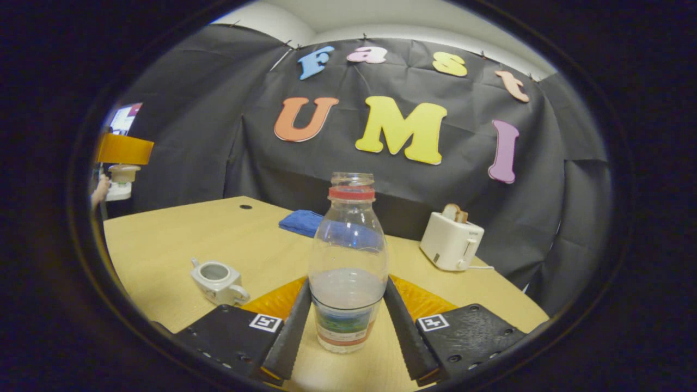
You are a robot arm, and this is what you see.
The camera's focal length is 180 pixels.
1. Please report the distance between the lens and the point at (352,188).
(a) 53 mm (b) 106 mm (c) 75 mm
(b) 106 mm
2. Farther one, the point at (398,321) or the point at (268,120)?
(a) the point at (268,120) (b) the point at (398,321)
(a) the point at (268,120)
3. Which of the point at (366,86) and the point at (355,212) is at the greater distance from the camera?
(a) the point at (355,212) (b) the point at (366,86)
(b) the point at (366,86)
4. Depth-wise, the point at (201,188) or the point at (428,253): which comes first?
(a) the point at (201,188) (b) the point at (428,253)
(b) the point at (428,253)
